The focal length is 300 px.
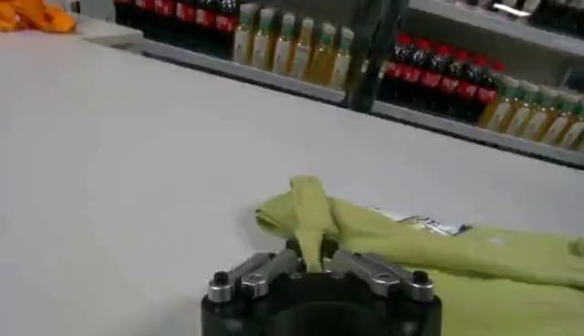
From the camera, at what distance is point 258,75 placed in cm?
107.9

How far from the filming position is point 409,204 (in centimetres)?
33.8

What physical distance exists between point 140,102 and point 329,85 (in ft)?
2.704

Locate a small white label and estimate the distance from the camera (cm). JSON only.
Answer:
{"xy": [422, 222], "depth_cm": 29.1}

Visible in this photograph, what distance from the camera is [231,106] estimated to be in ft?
1.529

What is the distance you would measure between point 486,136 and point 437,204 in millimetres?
1003

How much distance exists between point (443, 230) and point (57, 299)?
11.63 inches

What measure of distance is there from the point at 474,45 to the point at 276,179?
1.390 meters

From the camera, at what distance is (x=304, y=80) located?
3.609 ft

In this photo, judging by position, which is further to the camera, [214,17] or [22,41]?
[214,17]

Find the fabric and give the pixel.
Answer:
(308, 215)

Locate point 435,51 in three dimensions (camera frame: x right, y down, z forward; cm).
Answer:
(51.1, -43.0, 107.2)

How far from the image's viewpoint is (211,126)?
382mm

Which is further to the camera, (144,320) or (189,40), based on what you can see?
(189,40)

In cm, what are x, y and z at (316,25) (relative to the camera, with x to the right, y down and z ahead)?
(8.5, -53.6, 109.7)

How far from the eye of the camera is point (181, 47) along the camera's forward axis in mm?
1053

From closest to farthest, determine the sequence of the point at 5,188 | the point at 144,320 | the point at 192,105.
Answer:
the point at 144,320 < the point at 5,188 < the point at 192,105

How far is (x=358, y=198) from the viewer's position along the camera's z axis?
0.319 meters

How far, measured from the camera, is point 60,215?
0.646ft
